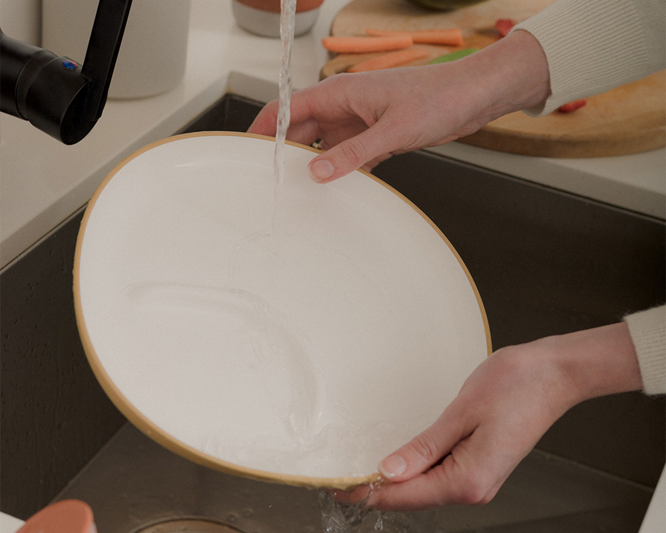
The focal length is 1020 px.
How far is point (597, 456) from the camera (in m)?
0.878
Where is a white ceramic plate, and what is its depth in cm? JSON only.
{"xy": [270, 310], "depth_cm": 62.8}
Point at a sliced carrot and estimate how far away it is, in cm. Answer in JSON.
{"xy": [424, 35], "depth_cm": 83.0}
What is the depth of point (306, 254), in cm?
64.5
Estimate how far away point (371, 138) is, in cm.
65.0
